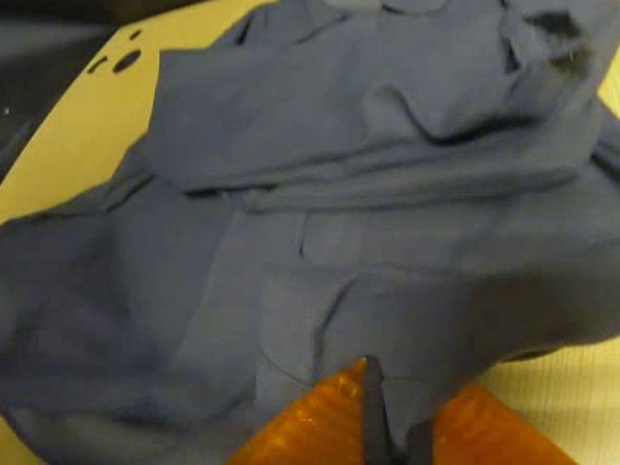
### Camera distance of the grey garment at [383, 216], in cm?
29.4

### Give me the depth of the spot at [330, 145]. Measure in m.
0.307

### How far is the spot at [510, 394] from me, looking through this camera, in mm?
211

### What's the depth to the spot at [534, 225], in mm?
247

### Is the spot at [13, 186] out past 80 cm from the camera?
No

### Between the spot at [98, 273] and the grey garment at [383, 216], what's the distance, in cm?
24.8

